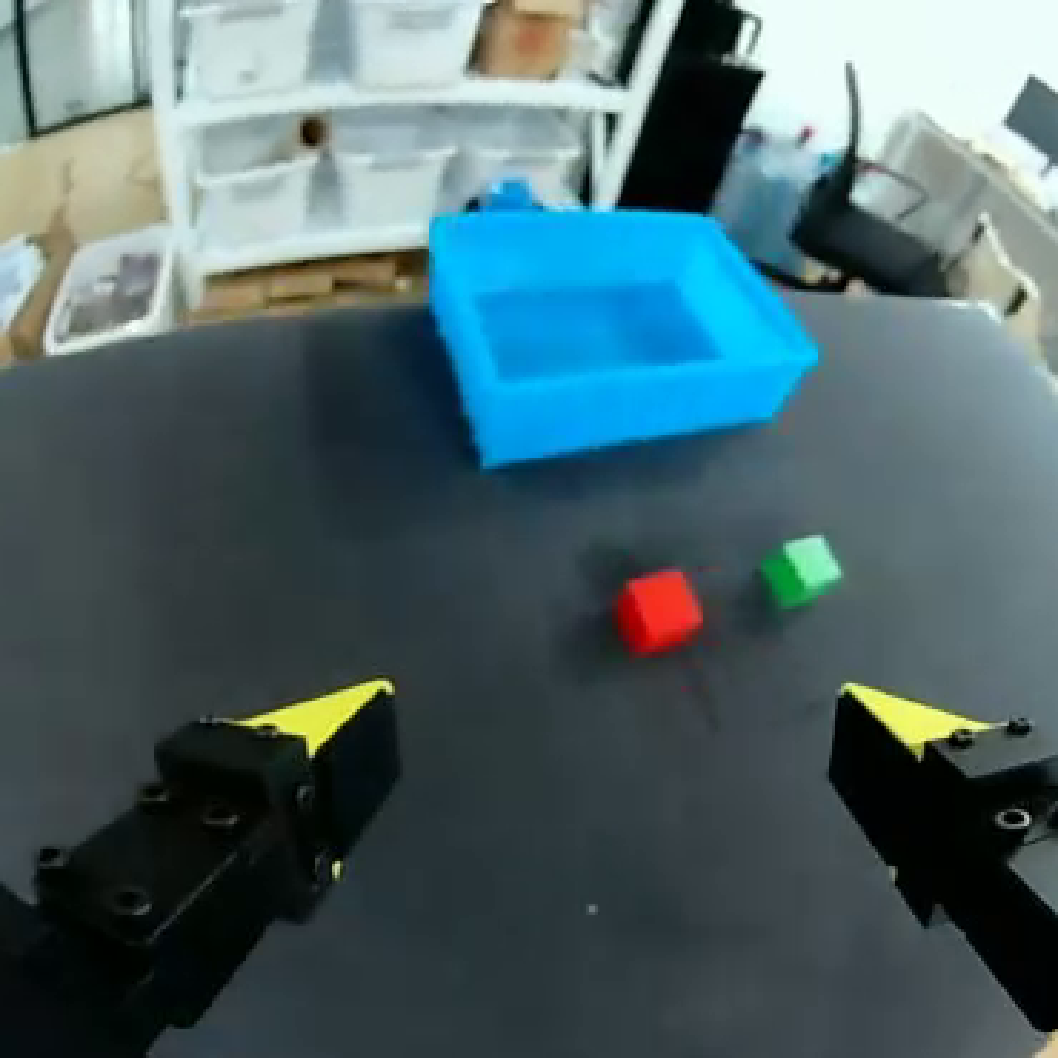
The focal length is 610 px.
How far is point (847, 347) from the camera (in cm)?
54.2
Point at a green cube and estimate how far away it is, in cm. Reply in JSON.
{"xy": [802, 570], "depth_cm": 33.0}
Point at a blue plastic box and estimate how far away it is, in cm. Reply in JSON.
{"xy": [599, 327], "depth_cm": 44.8}
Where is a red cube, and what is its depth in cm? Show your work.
Location: (656, 613)
Edge pixels: (620, 624), (696, 599)
Apparent size = sqrt((696 - 620)**2 + (624 - 599)**2) = 80 px
Actual size ~ 4.0 cm
Distance = focal length * actual size / apparent size = 610 * 4.0 / 80 = 30.5 cm
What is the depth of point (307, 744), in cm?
7.5
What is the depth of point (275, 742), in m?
0.071
